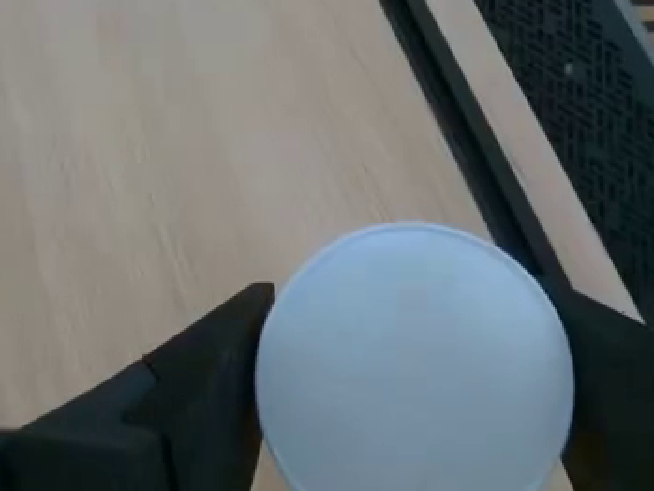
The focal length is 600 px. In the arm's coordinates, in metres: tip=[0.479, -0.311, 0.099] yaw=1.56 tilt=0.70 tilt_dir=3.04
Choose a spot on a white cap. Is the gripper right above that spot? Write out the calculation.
White cap: pixel (415, 379)
Spot straight below the gripper: (401, 305)
Error right in the image: about -0.003 m
Error up in the image: about -0.014 m
Image right, in the arm's axes = (cos(yaw), sin(yaw)) = (cos(1.56), sin(1.56)) = (0.011, 1.000)
Image up, in the arm's axes = (-sin(yaw), cos(yaw)) = (-1.000, 0.011)
Move = error right * image right + error up * image up = -0.003 * (0.011, 1.000) + (-0.014) * (-1.000, 0.011) = (0.014, -0.003) m
New position = tip + move = (0.479, -0.311) + (0.014, -0.003) = (0.493, -0.314) m
Distance to move = sqrt(0.014^2 + (-0.003)^2) = 0.014 m
Lined up (within 0.02 m)? 0.014 < 0.02, so yes
